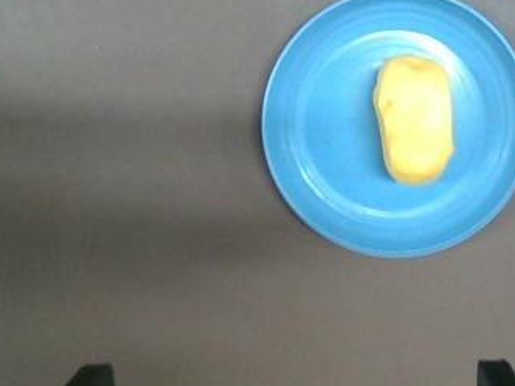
Q1. The potato at x=412, y=121 — how wide is it in reality (centimeters)? Reply in plain English.
A1. 5.1 centimeters, roughly.

Q2. Give me the range from the camera to the potato at x=412, y=121. Report lengths in centimeters. Reply in plain English.
A2. It's 41.9 centimeters away.

Q3. Measure the potato at x=412, y=121 for me, longest side. Report lengths in centimeters. Reply in plain English.
A3. I make the potato at x=412, y=121 about 8.9 centimeters.

Q4. Determine the distance from the potato at x=412, y=121 to the plate at x=318, y=124. Report lengths in centimeters. Reply in plain English.
A4. roughly 7.9 centimeters

